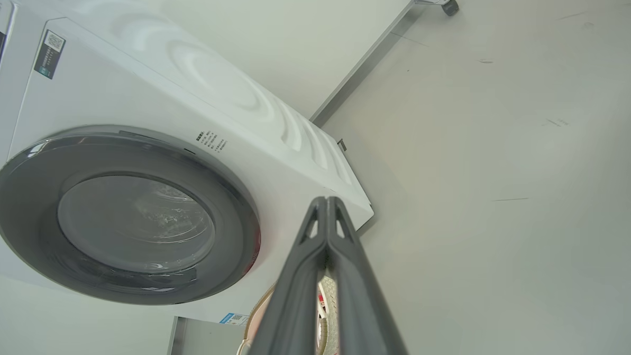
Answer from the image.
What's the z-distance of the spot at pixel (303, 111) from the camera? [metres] 1.202
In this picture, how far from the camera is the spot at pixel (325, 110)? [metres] 1.311
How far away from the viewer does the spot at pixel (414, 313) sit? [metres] 0.513
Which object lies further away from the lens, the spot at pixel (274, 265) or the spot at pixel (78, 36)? spot at pixel (274, 265)
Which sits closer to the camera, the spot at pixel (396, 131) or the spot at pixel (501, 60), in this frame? spot at pixel (501, 60)
